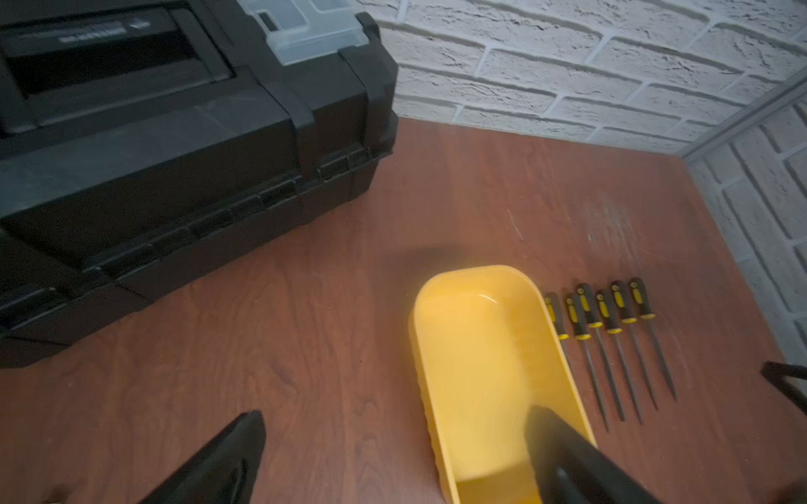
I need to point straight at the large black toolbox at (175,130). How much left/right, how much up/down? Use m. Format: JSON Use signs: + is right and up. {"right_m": -0.145, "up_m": 0.075}
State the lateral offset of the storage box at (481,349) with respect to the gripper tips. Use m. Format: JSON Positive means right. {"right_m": 0.107}
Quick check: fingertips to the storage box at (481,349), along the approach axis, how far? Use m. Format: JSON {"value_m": 0.211}
